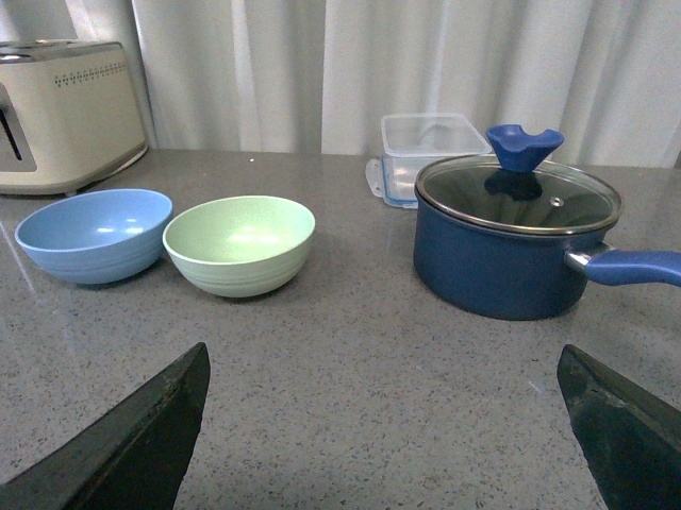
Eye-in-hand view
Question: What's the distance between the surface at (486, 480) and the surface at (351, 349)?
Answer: 12.8 cm

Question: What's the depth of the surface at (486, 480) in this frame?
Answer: 23.3 cm

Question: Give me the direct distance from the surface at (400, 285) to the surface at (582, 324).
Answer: 15.5 cm

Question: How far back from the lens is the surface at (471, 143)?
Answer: 64.9 cm

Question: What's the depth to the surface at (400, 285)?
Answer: 39.6 cm

